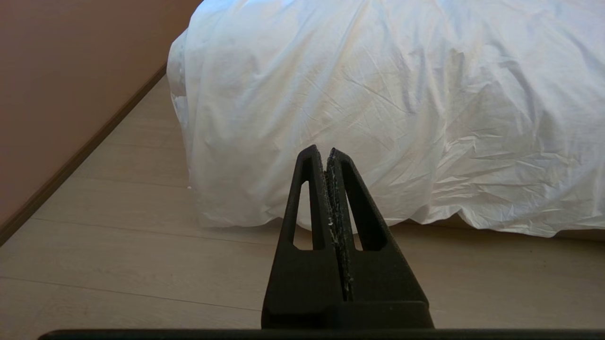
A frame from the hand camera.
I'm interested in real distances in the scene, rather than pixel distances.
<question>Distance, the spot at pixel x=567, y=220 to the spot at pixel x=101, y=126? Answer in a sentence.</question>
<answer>I get 1574 millimetres.</answer>
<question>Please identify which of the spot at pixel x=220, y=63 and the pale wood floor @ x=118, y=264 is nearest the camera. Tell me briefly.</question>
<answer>Should be the spot at pixel x=220, y=63.</answer>
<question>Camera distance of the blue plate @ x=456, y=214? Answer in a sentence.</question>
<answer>I can't see the blue plate here.</answer>
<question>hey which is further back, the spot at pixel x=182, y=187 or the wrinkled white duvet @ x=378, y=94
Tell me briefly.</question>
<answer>Probably the spot at pixel x=182, y=187.</answer>
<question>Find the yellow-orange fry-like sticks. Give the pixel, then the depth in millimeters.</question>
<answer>I can't spot any yellow-orange fry-like sticks.</answer>
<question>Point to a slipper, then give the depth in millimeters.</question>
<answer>I don't see a slipper.</answer>
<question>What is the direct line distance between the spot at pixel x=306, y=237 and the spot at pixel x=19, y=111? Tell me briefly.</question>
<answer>Roughly 967 millimetres.</answer>
